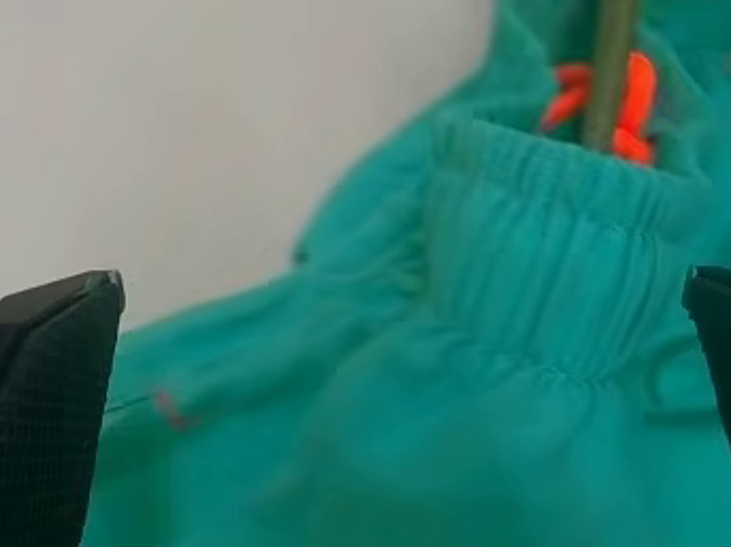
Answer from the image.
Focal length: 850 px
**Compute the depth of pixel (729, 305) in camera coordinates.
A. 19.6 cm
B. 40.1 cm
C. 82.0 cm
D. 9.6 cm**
D

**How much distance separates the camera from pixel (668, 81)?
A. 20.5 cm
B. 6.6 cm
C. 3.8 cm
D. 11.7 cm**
A

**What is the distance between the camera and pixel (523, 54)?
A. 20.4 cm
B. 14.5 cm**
A

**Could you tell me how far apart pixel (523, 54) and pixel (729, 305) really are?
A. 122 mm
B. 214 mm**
A

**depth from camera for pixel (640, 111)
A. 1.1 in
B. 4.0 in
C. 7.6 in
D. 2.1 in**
C

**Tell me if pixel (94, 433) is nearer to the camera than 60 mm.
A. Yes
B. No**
B

